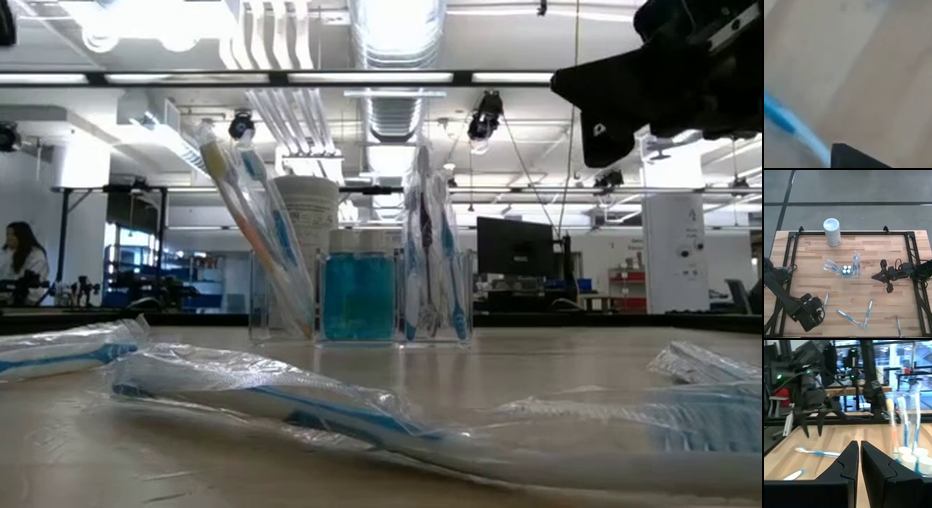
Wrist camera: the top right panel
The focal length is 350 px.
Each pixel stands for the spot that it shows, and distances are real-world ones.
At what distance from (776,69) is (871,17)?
0.177ft

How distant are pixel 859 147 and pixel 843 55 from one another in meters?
0.044

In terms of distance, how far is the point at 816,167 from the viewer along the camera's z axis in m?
0.164

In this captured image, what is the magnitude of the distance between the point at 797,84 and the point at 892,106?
4.8cm

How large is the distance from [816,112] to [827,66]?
0.90 inches

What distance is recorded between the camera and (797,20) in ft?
0.554

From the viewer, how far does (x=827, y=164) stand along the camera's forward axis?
16.4cm

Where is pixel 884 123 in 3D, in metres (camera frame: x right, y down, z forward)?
(0.016, 0.019, 0.179)

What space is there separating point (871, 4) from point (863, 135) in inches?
2.51

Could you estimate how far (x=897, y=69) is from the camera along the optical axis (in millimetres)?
185

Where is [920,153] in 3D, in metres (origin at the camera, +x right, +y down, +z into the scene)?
(0.033, 0.033, 0.184)

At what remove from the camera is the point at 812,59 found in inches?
6.67

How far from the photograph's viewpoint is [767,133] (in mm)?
157

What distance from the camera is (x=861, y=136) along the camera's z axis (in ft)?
0.571

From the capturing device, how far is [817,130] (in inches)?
6.55

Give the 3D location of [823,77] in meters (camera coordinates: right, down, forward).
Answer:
(-0.012, -0.003, 0.170)

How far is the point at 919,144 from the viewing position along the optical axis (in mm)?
185
